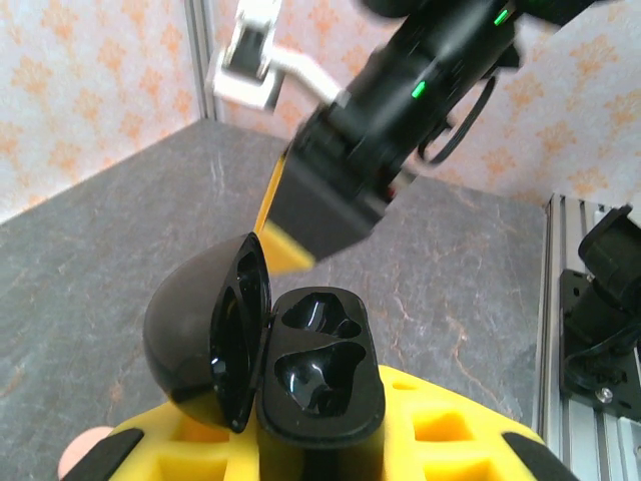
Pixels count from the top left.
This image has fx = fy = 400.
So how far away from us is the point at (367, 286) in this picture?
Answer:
48.8 centimeters
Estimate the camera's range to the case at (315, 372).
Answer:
6.9 centimeters
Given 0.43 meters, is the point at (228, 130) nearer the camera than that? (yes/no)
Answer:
no
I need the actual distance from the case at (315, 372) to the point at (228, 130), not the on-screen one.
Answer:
81.4 centimeters
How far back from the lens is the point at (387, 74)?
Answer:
21.6 centimeters
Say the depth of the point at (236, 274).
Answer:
7.1 centimeters
